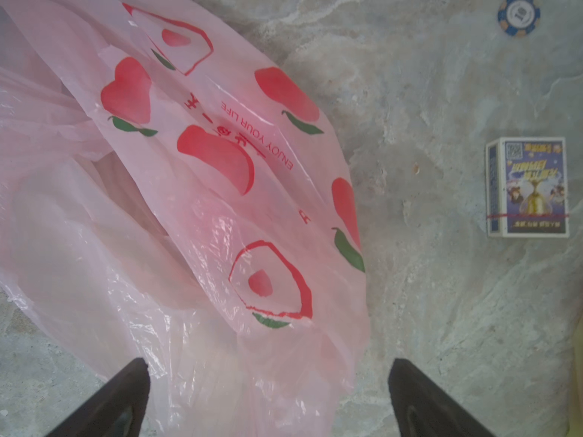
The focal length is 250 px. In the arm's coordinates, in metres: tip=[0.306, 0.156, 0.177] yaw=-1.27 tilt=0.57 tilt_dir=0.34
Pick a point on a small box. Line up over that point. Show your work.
Small box: pixel (525, 161)
Spot straight below the gripper: (275, 294)
Gap right in the image ≈ 0.238 m
Gap up in the image ≈ 0.122 m
Image right, in the arm's axes = (cos(yaw), sin(yaw)) = (cos(-1.27), sin(-1.27)) = (0.296, -0.955)
Image up, in the arm's axes = (-sin(yaw), cos(yaw)) = (0.955, 0.296)
Move = gap right * image right + gap up * image up = 0.238 * (0.296, -0.955) + 0.122 * (0.955, 0.296) = (0.187, -0.191) m
Target = tip + move = (0.306, 0.156) + (0.187, -0.191) = (0.493, -0.035) m
Distance to move = sqrt(0.187^2 + (-0.191)^2) = 0.267 m
Lined up before the move (within 0.02 m)? 0.267 >= 0.02, so no
